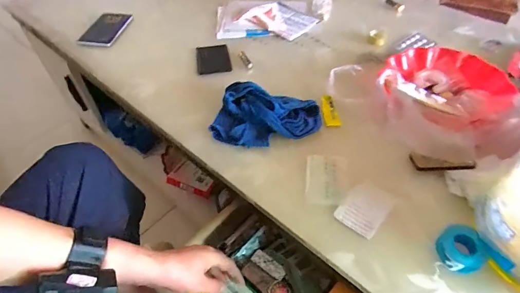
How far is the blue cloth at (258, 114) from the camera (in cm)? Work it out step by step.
Edges: (222, 97), (320, 127)
Actual span ≈ 16.3 cm
Span in the image = √((320 - 222)² + (127 - 97)²) = 102 px
Focal length ≈ 340 px
Depth = focal length × actual span / span in the image = 340 × 16.3 / 102 = 54.3 cm
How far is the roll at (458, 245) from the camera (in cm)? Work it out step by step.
Edges: (435, 248), (484, 248)
Actual span ≈ 5.9 cm
Span in the image = 484 - 435 = 49 px
Depth = focal length × actual span / span in the image = 340 × 5.9 / 49 = 40.9 cm
